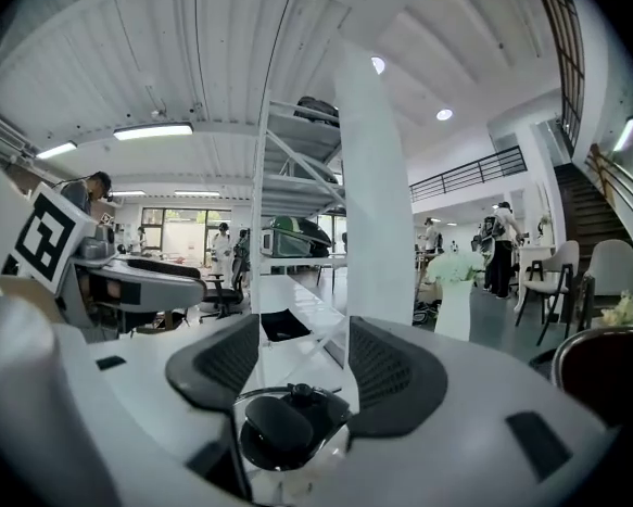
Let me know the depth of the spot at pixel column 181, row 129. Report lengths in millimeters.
about 1296 mm
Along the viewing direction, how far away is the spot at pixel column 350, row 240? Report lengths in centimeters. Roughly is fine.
about 79 cm
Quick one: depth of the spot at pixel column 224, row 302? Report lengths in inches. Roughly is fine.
about 77 in
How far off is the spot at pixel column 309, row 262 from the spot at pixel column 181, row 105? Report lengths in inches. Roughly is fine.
about 101 in
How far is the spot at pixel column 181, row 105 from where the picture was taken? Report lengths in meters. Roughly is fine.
about 1.20 m
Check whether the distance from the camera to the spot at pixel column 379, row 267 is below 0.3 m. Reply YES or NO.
NO
